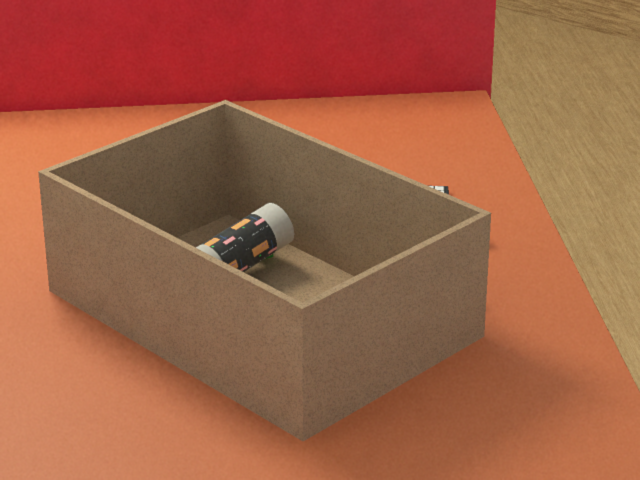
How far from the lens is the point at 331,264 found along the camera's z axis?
2.755m

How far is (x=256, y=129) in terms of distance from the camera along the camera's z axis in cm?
277.6

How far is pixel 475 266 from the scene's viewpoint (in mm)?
2474

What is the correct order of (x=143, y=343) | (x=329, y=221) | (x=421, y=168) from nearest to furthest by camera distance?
1. (x=143, y=343)
2. (x=329, y=221)
3. (x=421, y=168)

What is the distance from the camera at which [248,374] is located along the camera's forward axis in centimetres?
235.3

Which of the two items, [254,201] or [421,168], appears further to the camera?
[421,168]

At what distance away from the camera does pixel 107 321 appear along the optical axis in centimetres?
258.5

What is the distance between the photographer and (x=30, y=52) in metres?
3.268

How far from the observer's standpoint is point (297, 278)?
2716mm

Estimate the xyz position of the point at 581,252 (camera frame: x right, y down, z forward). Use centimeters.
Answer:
(76.6, 3.7, 475.5)

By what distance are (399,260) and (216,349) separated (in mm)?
303

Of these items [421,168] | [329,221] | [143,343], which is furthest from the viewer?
[421,168]

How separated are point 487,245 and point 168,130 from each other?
0.605m

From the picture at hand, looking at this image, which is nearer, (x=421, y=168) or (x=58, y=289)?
(x=58, y=289)

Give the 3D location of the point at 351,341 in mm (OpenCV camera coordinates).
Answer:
(45, 145, 2313)

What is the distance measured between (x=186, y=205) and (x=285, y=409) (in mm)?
625

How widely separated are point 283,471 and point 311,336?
19.2cm

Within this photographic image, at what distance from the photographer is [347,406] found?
2.360 metres

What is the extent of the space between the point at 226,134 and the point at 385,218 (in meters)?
0.382

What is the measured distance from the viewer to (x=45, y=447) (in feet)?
7.546

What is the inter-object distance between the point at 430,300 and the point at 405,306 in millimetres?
57

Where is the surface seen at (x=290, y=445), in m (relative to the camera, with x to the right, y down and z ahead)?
(-0.042, 0.292, 2.304)
